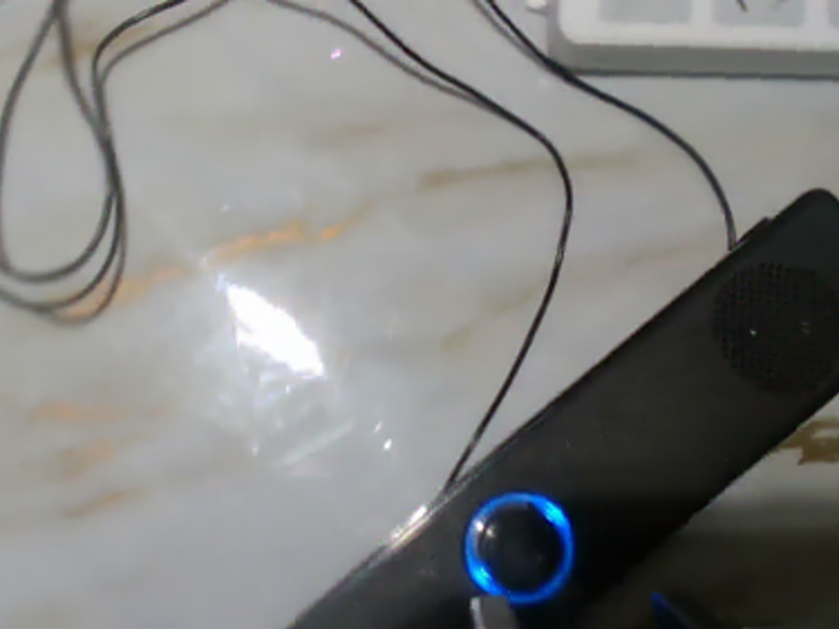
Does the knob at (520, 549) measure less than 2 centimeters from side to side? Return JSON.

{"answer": false}

